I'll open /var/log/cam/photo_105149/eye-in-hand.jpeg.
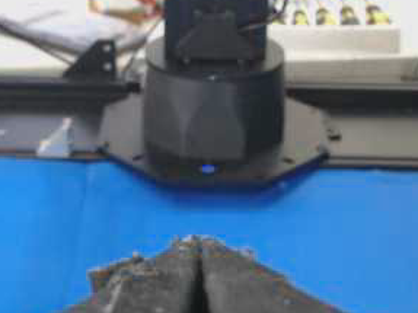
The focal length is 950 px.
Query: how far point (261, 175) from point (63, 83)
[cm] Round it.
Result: 27
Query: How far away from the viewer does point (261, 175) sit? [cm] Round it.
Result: 75
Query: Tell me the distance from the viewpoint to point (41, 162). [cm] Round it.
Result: 80
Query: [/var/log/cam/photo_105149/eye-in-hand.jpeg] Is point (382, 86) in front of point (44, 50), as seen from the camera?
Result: Yes
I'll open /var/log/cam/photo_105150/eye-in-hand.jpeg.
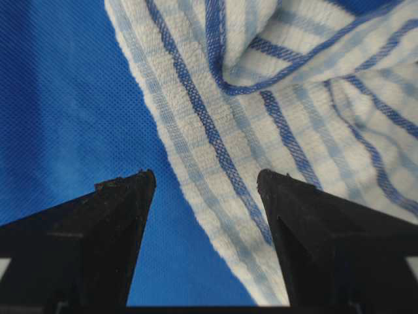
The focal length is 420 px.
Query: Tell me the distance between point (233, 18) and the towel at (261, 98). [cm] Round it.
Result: 4
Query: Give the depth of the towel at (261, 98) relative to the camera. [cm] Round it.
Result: 18
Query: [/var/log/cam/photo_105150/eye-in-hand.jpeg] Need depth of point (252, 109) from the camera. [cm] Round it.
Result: 18
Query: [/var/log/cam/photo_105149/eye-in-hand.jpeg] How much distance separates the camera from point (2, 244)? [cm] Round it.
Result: 68
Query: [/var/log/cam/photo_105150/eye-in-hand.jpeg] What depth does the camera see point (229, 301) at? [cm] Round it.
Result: 20
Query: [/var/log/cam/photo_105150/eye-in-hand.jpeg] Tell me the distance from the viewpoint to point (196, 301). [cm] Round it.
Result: 19
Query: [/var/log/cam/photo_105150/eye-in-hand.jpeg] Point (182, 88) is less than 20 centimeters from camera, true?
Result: Yes
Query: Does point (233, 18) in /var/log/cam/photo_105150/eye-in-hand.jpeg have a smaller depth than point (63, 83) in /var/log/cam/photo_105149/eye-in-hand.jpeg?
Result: Yes
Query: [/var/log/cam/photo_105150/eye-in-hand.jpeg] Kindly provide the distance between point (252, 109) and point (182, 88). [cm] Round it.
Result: 3
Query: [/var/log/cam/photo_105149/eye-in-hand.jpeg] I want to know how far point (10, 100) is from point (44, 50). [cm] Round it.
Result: 18
